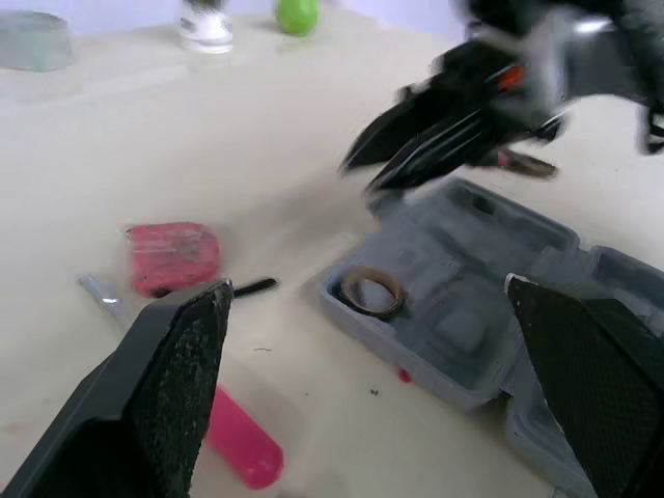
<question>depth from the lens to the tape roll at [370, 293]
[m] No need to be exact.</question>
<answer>0.25m</answer>
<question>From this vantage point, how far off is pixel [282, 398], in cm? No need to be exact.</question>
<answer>20cm</answer>
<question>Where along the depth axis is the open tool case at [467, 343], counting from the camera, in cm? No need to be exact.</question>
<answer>23cm</answer>
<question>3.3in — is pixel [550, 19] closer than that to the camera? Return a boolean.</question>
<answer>false</answer>
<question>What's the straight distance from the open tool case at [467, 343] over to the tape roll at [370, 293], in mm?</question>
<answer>61mm</answer>
